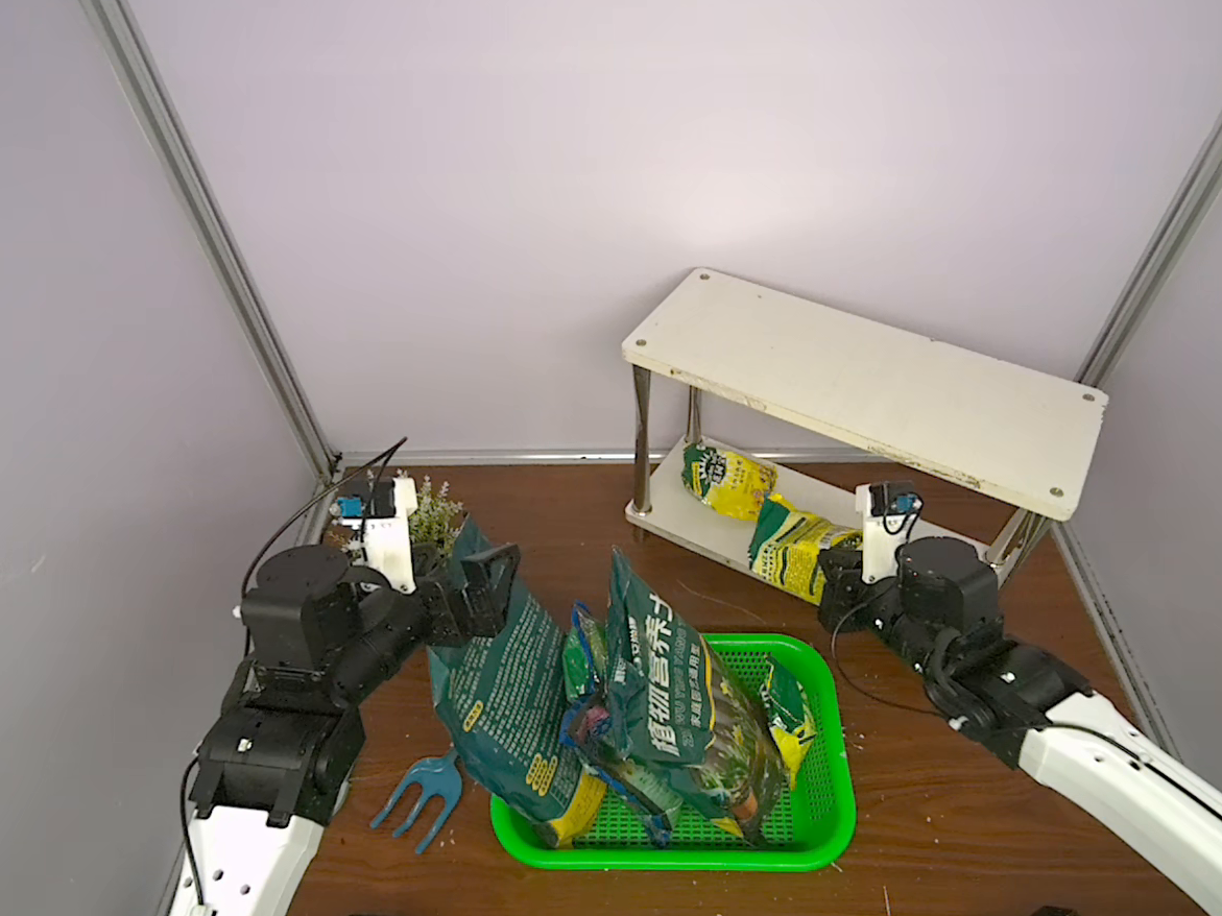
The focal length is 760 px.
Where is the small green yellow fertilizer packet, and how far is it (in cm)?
(788, 704), 84.9 cm
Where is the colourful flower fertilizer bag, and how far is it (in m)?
(586, 666), 0.782 m
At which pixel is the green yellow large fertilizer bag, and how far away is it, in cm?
(675, 701), 72.6 cm
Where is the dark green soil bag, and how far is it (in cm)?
(504, 694), 72.6 cm
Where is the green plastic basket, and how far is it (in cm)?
(615, 834), 85.4 cm
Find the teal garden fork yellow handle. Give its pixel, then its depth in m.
(427, 776), 0.890 m
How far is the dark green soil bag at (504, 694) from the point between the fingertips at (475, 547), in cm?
14.8
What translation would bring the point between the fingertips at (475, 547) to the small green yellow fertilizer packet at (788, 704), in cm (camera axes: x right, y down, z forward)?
31.7, 18.1, 16.0
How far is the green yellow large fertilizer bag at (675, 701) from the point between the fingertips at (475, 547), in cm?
24.0
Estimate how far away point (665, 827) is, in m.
0.832
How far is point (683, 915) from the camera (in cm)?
80.1
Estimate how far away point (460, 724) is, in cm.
67.7
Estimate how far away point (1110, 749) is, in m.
0.500
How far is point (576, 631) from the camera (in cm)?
78.0
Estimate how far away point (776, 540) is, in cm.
84.9
